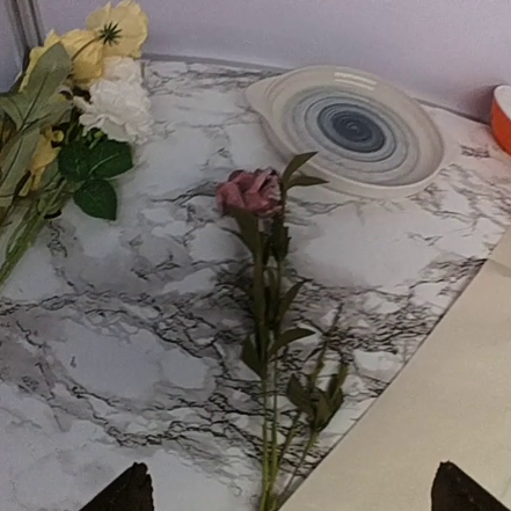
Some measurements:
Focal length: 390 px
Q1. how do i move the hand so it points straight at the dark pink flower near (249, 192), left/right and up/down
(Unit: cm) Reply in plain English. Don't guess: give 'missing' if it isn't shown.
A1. To point right at the dark pink flower near (249, 192), I need to shift 2.8 centimeters left and 3.5 centimeters up.

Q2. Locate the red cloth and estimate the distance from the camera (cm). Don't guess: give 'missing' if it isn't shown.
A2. missing

